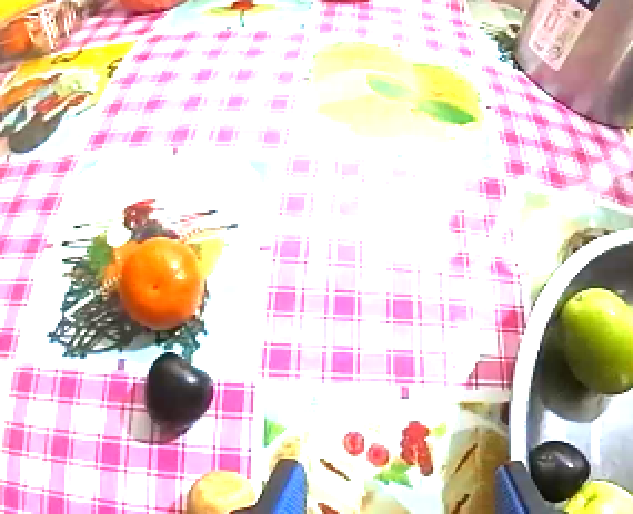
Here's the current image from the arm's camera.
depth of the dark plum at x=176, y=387 15.8 centimetres.
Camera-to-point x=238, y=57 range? Estimated at 28.4 centimetres.
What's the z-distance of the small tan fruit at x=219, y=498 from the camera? Roughly 13.7 centimetres.
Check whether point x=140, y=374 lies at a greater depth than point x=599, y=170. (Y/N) N.
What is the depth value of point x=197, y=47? Its depth is about 29.1 centimetres.
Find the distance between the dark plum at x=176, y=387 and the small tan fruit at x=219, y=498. About 4.4 centimetres apart.
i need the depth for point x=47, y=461 Around 15.8 centimetres.
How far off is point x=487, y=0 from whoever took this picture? Estimated at 37.2 centimetres.
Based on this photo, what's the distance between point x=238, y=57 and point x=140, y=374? Best guess: 21.2 centimetres.
